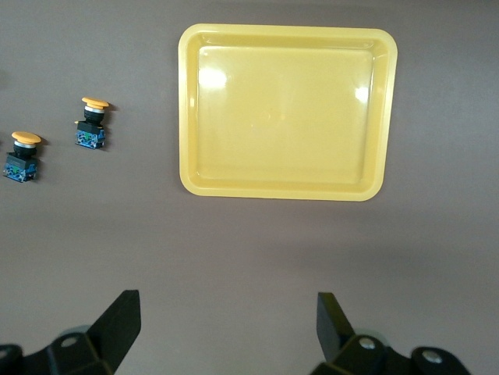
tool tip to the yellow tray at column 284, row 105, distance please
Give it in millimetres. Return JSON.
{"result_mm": 393}
